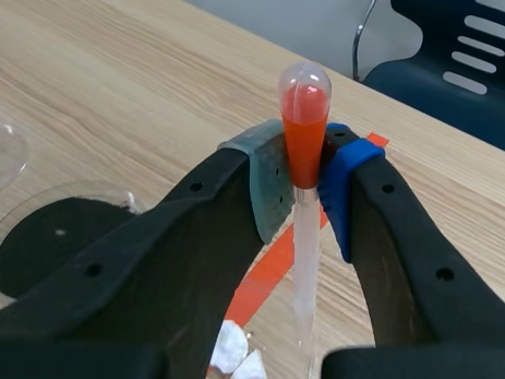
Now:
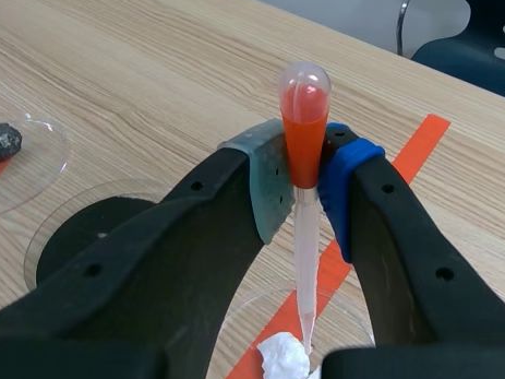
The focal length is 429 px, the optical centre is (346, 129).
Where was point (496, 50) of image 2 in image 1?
[445, 74]
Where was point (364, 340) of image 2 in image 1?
[298, 329]
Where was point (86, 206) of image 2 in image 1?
[44, 205]
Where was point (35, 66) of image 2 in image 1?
out of view
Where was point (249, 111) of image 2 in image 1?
[205, 123]
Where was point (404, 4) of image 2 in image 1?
[360, 26]
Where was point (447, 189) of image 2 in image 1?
hidden
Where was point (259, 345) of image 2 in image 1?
hidden
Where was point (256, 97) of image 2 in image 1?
[213, 110]
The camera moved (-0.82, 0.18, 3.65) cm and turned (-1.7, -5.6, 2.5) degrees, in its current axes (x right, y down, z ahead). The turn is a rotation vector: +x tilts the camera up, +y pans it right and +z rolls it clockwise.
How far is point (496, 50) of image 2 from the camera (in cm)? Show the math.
Same point in image 1: (445, 74)
Lens distortion: small
With the camera's turn undone = (445, 74) rotated by (1.7, 5.6, -2.5) degrees = (488, 54)
Parallax in x = 488 - 496 = -8 px, too small to triangulate
Depth ~ 96.1 cm
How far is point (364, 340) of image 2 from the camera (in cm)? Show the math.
Same point in image 1: (298, 329)
Lens distortion: small
With the camera's turn undone = (298, 329) rotated by (1.7, 5.6, -2.5) degrees = (349, 314)
Parallax in y = 314 - 340 = -26 px
Pixels from centre = 314 - 129 = 185 px
Depth = (focal length * move down - pixels from centre * move ahead) / parallax = (429 * 0.18 - 185 * 3.65) / (-26) = (77.22 - 675.25) / (-26) = -598.03 / (-26) = 23.0 cm
